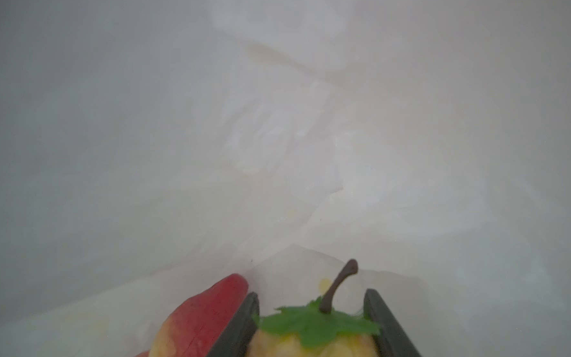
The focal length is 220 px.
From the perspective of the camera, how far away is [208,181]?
253 mm

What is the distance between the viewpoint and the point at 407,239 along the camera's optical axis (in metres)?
0.166

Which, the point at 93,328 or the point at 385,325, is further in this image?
the point at 93,328

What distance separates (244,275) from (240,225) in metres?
0.045

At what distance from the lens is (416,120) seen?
22.0 cm

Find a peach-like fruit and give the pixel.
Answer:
(202, 317)

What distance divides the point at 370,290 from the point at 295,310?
0.100 ft

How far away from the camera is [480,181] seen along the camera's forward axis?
17.1cm

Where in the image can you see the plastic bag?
[276, 130]

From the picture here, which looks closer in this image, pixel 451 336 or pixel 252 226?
pixel 451 336

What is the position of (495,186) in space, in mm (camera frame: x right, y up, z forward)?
(171, -6, 166)

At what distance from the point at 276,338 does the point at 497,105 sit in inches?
10.87

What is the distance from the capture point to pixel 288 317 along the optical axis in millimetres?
75

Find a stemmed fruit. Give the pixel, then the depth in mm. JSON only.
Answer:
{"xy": [308, 348], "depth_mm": 66}

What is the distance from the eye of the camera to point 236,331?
69 millimetres

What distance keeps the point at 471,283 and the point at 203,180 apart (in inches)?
10.11

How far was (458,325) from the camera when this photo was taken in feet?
0.431

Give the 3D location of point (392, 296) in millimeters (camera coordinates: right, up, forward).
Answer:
(77, -79, 150)

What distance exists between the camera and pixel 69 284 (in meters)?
0.248

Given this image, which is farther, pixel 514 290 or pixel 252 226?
pixel 252 226
